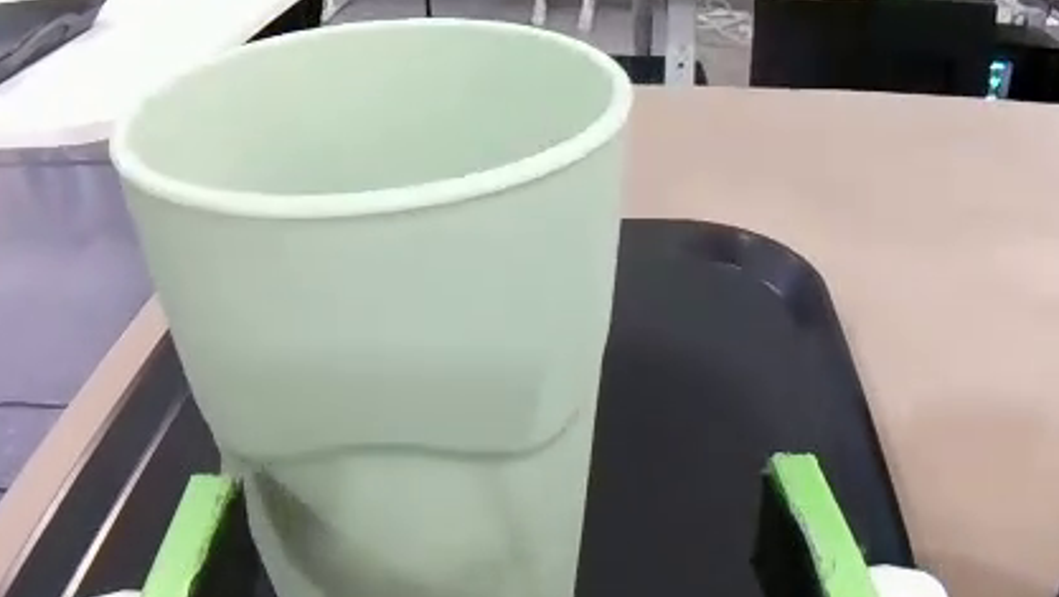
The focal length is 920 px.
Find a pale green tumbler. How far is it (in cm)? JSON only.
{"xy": [379, 207], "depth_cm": 11.3}
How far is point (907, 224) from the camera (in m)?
0.442
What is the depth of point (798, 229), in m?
0.440
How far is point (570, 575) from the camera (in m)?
0.192
